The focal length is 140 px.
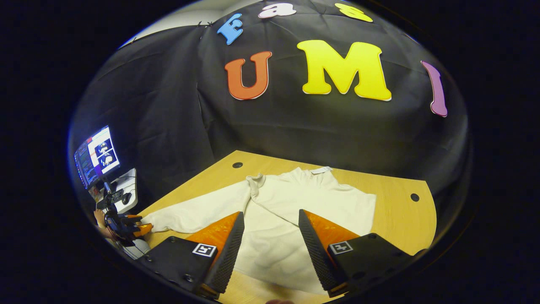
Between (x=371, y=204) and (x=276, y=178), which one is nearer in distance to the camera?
(x=371, y=204)

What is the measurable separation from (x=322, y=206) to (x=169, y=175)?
3.867 feet

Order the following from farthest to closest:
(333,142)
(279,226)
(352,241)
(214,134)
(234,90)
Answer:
(214,134) → (234,90) → (333,142) → (279,226) → (352,241)

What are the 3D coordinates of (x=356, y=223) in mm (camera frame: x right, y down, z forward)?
(232, 209, 270)

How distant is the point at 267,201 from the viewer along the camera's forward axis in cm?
42.6

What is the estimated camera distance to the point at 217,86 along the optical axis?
27.30 inches

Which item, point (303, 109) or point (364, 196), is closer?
point (364, 196)

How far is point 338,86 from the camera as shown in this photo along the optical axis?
41.0cm

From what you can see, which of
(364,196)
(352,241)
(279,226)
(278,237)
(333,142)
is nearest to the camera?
(352,241)

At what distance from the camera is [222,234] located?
92 mm

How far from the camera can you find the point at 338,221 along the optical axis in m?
0.296

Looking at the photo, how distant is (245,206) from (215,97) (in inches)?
28.98

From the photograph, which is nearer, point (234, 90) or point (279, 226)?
point (279, 226)

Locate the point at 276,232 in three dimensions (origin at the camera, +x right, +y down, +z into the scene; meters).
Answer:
(0.012, 0.211, 0.281)

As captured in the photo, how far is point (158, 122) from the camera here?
72.9 centimetres

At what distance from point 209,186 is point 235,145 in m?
0.384

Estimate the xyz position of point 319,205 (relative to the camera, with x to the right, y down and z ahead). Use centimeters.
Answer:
(14.8, 17.4, 37.1)

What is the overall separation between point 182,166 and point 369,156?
1235 mm

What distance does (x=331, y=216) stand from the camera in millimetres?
318

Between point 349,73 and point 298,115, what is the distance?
30.9cm

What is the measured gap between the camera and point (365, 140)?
0.452 meters

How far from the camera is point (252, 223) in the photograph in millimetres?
334

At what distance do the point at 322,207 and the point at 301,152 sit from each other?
0.340 meters
